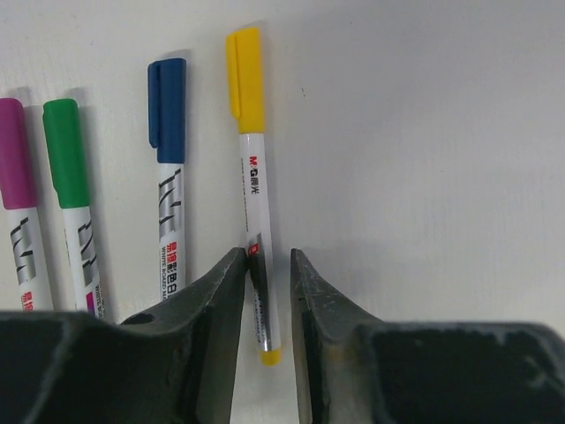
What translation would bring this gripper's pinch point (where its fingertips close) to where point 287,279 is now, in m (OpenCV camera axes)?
(0.001, 0.011, 0.007)

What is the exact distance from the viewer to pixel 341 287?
0.520ft

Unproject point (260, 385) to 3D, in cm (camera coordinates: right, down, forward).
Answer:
(-1.0, 8.0, 16.0)

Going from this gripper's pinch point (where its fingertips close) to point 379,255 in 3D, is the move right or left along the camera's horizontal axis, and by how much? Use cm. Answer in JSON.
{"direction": "right", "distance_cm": 4.3}

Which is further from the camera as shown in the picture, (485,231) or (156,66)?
(485,231)

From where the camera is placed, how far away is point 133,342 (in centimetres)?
4.3

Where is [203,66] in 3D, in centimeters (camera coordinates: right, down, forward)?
(-3.3, -6.2, 14.4)

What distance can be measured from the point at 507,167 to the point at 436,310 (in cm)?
7.4

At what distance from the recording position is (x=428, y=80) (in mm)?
151

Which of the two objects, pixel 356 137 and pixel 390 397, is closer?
pixel 390 397

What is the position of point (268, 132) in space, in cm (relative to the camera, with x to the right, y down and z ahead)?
(-0.5, -3.5, 14.9)

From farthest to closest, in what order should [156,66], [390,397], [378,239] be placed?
[378,239] > [156,66] > [390,397]

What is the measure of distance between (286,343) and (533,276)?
0.123 m

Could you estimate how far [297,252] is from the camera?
0.144m

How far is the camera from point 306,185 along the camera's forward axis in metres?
0.152

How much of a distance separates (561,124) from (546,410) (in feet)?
0.579

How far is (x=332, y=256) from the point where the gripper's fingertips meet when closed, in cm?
2.3

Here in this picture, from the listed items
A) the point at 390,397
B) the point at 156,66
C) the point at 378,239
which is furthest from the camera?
the point at 378,239

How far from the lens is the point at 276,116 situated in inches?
5.83

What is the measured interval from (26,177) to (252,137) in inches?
3.61

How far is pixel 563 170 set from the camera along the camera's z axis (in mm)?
160

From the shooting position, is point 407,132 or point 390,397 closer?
point 390,397

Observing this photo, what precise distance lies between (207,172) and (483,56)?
13.2 centimetres

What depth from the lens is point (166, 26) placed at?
141 mm

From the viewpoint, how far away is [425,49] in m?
0.150

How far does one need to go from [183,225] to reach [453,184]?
12.2 cm

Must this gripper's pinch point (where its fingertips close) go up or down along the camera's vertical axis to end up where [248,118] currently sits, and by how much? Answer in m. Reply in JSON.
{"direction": "up", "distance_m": 0.057}
